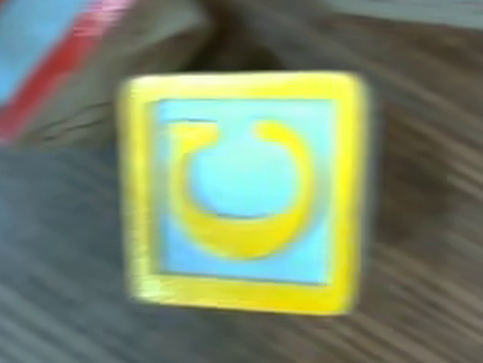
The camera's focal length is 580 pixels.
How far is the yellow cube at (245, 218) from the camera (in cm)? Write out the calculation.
Physical size ≈ 3.0 cm
Edges: (245, 74), (245, 309)
Apparent size = 309 − 74 = 235 px
Depth = focal length × physical size / apparent size = 580 × 3.0 / 235 = 7.4 cm
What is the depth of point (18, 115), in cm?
7.6
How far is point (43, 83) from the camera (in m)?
0.074
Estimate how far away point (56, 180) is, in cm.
11.0
